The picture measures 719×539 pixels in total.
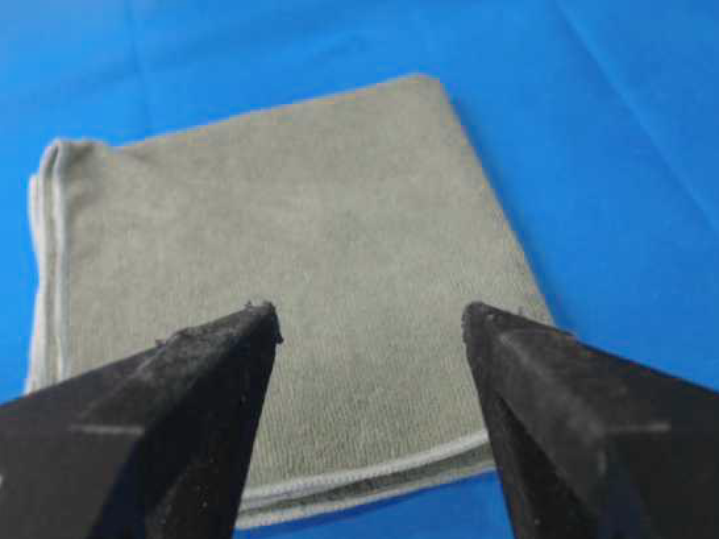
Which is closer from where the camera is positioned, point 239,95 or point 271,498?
point 271,498

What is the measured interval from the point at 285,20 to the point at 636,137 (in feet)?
0.803

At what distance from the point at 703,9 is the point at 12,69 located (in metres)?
0.446

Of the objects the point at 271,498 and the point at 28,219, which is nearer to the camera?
the point at 271,498

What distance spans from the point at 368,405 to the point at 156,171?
195mm

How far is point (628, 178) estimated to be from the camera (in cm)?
44.7

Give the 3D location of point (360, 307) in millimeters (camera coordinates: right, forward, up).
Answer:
(0, 398, -18)

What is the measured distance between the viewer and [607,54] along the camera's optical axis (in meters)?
0.514

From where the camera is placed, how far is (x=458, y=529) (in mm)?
337

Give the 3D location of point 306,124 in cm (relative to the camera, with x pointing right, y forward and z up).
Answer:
(-3.0, 48.9, 8.2)

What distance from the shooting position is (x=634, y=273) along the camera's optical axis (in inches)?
16.06

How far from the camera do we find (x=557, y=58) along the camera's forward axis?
0.516 metres

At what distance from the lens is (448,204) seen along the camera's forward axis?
1.436 feet

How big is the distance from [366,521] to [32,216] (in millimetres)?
246

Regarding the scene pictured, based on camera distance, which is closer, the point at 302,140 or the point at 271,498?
the point at 271,498

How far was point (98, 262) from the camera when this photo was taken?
1.415 feet

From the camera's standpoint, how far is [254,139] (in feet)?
1.591

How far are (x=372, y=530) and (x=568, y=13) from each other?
35.7cm

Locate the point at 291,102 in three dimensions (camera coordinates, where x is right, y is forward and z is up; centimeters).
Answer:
(-4.1, 51.9, 10.1)

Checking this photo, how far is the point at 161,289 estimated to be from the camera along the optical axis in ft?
1.373

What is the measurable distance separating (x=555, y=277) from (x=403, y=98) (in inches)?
5.89
